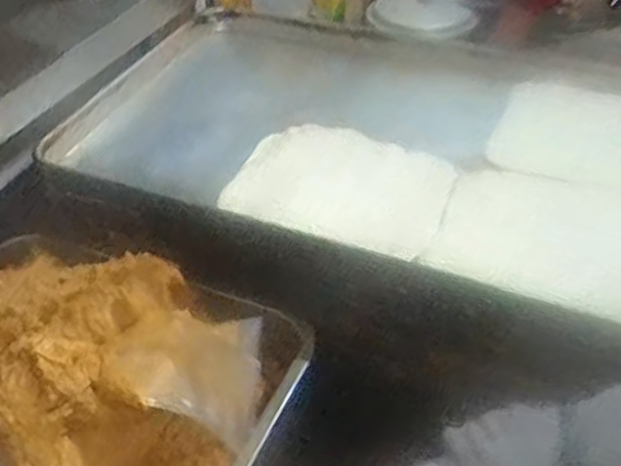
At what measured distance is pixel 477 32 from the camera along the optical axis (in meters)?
2.456

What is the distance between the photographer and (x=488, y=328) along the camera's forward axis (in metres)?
0.602

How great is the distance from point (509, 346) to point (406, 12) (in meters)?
1.787

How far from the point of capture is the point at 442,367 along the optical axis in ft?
2.104

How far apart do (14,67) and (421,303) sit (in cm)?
49.6

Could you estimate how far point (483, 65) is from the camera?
36.81 inches

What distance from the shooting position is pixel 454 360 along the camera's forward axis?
63.3cm

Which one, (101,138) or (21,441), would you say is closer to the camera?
(21,441)

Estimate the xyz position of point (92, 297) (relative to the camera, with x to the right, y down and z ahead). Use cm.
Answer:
(-18.3, 5.4, 60.0)

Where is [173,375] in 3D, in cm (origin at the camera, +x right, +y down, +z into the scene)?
(-9.9, 10.3, 51.9)

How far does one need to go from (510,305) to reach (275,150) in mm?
295

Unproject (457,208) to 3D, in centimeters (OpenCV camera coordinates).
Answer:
(14.0, -2.2, 74.7)

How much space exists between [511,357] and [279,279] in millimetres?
198

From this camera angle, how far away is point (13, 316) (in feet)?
1.948

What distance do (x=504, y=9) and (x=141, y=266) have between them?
2032mm

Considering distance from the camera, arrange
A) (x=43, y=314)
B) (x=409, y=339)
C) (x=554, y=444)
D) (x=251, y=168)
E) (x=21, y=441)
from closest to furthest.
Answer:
(x=554, y=444) < (x=21, y=441) < (x=43, y=314) < (x=409, y=339) < (x=251, y=168)

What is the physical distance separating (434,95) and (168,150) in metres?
0.360

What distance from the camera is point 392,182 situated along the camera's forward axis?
0.757m

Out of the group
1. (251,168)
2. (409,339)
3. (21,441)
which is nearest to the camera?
(21,441)

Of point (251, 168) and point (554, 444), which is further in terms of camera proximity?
point (251, 168)

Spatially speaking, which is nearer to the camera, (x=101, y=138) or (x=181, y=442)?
(x=181, y=442)

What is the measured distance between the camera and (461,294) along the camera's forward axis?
0.587 m

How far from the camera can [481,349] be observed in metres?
0.616
